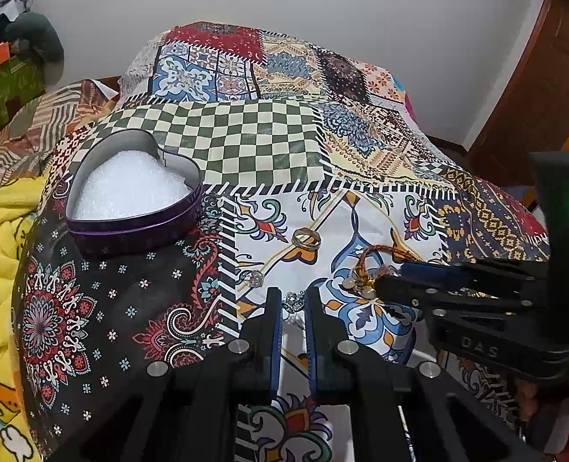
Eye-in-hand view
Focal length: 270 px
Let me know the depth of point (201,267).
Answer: 16 centimetres
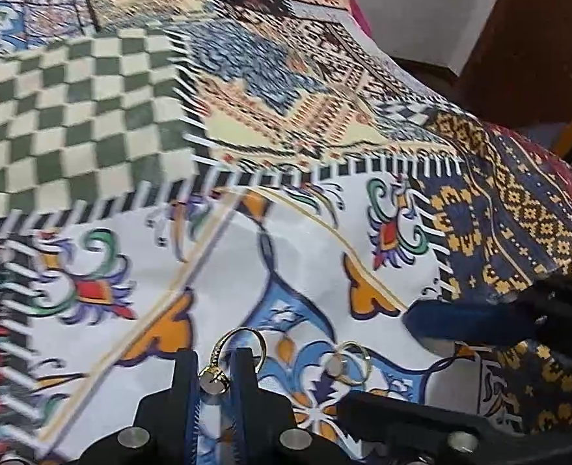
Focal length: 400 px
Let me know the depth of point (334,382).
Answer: 15 centimetres
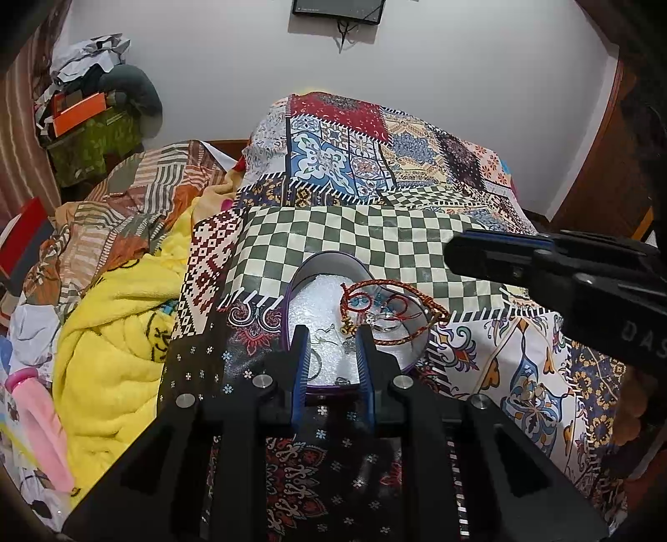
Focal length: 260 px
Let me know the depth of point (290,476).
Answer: 11 centimetres
